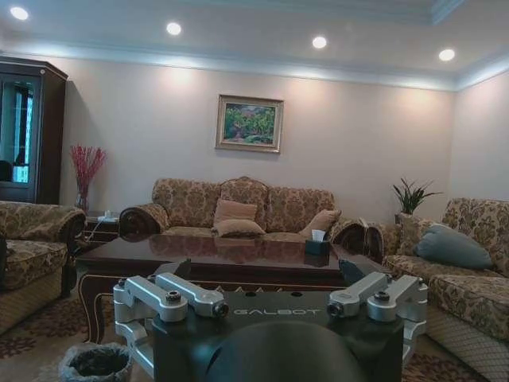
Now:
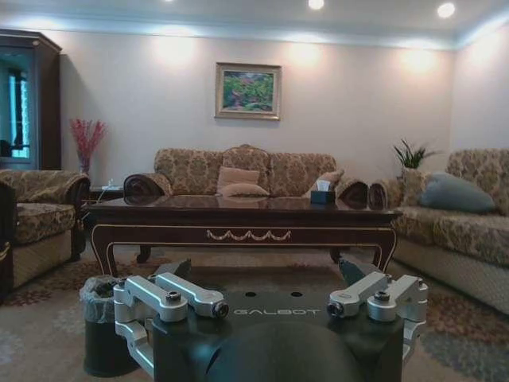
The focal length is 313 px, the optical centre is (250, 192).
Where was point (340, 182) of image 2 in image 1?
[337, 223]
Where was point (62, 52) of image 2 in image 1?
[68, 78]
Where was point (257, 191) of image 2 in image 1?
[253, 229]
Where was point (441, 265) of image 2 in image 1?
[435, 324]
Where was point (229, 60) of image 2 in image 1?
[232, 92]
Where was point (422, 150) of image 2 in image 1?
[421, 190]
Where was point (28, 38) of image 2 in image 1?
[35, 67]
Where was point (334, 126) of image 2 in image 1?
[334, 161]
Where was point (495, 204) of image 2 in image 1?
[491, 260]
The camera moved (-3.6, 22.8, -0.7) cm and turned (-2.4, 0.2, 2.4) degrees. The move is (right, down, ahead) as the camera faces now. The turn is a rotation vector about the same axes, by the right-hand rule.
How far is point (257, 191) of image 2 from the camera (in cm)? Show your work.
Match in image 1: (253, 229)
Lens distortion: small
Without the rotation = (253, 229) rotated by (2.4, -0.2, -2.4) degrees = (253, 216)
Shift in y = 216 − 191 = 25 px
Pixels from centre = 216 − 192 = 24 px
Depth = (focal length × move down − pixels from centre × move ahead) ÷ shift = (313 × 22.8 − 24 × (-0.7)) ÷ 25 = (7136.4 − (-16.8)) ÷ 25 = 7153.2 ÷ 25 = 286.1 cm
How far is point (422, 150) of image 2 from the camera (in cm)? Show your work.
Match in image 1: (421, 190)
Lens distortion: small
Without the rotation = (421, 190) rotated by (2.4, -0.2, -2.4) degrees = (419, 170)
Shift in y = 170 − 150 = 20 px
Pixels from centre = 170 − 192 = -22 px
Depth = (focal length × move down − pixels from centre × move ahead) ÷ shift = (313 × 22.8 − (-22) × (-0.7)) ÷ 20 = (7136.4 − 15.4) ÷ 20 = 7121 ÷ 20 = 356.1 cm
